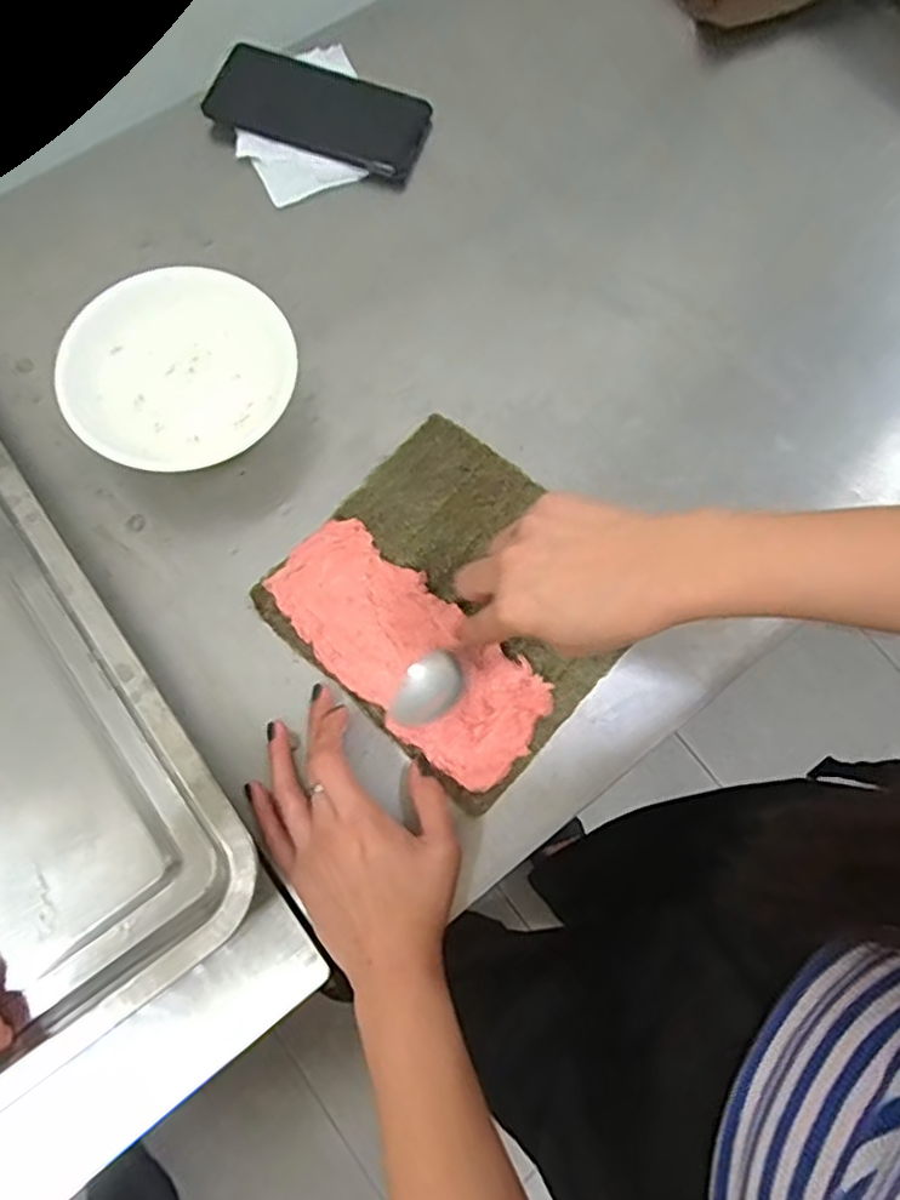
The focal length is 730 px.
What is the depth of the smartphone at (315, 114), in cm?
57.7
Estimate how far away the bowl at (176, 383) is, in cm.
48.2
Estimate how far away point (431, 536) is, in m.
0.453
